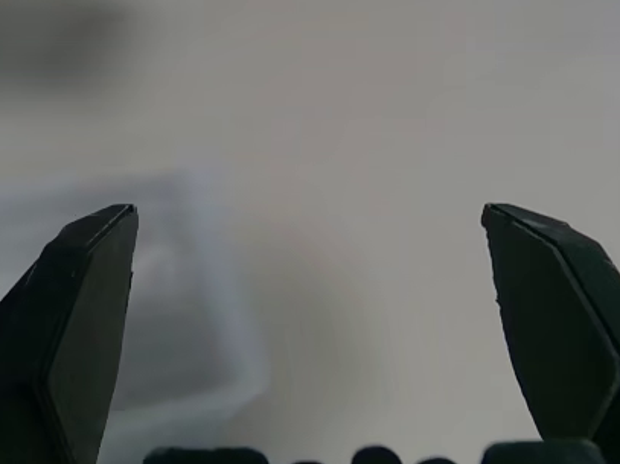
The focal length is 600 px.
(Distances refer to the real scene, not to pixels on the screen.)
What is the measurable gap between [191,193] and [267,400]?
0.103 meters

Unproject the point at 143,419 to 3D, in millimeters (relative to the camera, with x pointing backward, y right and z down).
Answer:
(-210, -58, 66)

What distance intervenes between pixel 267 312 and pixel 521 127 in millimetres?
187

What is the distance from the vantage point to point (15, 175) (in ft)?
0.877

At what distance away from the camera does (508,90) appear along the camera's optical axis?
1.161ft

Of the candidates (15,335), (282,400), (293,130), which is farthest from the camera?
(293,130)

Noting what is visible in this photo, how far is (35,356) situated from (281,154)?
23.1 centimetres

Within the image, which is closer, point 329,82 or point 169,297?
point 169,297

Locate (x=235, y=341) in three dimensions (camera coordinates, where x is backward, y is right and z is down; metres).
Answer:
(-0.234, -0.029, 0.042)

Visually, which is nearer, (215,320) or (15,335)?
(15,335)

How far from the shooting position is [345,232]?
0.909 ft

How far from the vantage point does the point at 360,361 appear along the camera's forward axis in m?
0.238

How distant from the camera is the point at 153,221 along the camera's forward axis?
0.861 ft

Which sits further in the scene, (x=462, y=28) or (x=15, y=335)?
(x=462, y=28)

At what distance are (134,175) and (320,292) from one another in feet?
0.335

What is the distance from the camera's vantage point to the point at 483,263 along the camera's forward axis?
27.6cm

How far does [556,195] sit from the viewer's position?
0.309 m

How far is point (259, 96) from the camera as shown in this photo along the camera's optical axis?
0.321 meters

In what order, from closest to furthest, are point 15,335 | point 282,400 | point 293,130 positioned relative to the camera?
1. point 15,335
2. point 282,400
3. point 293,130

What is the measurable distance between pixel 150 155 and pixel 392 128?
0.422 feet

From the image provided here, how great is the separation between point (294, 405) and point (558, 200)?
0.174m

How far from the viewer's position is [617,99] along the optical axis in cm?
36.4

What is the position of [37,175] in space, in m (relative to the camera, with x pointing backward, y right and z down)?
(-0.268, -0.127, -0.026)
